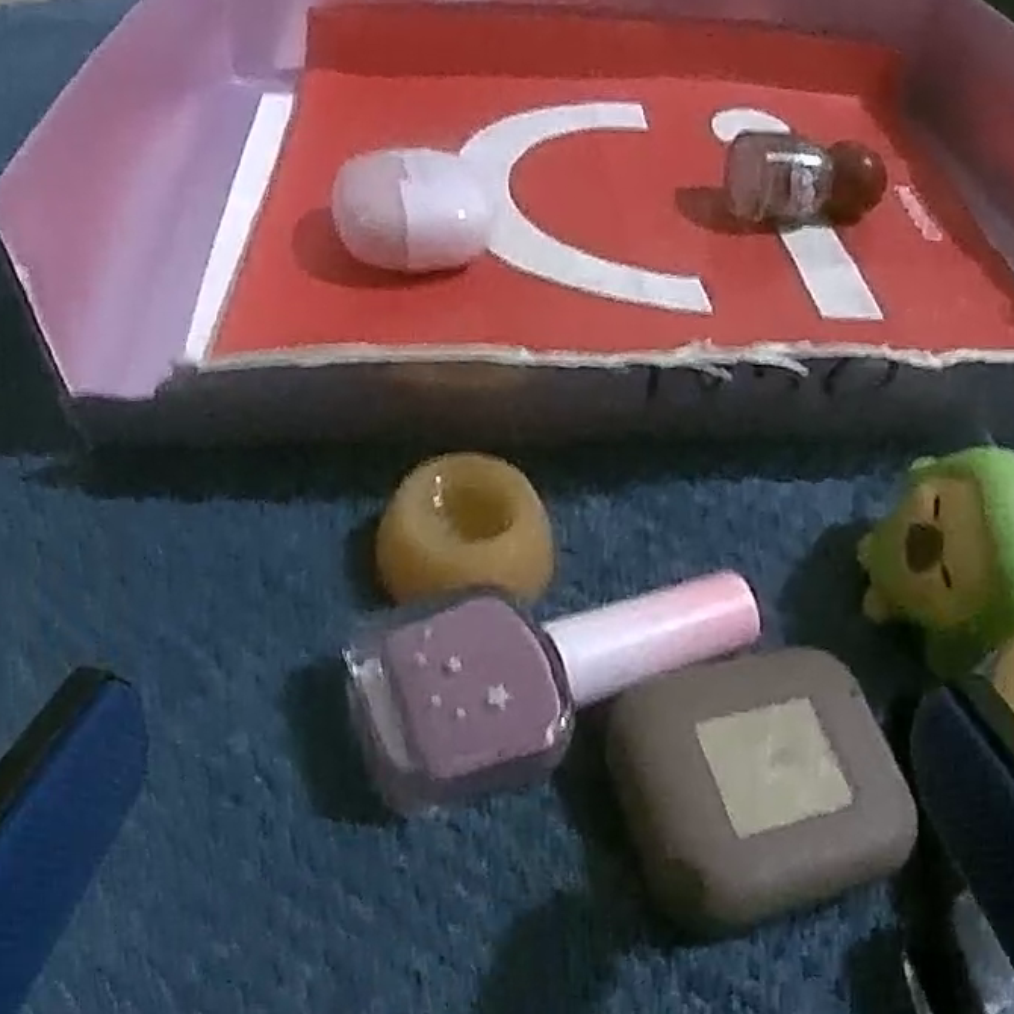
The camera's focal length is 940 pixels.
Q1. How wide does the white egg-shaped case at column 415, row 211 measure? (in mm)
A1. 44

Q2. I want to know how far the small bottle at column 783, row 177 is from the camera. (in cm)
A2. 27.3

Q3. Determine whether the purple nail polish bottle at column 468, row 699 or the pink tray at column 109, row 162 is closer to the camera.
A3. purple nail polish bottle

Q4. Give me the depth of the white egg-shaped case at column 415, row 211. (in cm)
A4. 23.2

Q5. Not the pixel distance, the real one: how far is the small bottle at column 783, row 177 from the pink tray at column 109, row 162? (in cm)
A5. 19.3

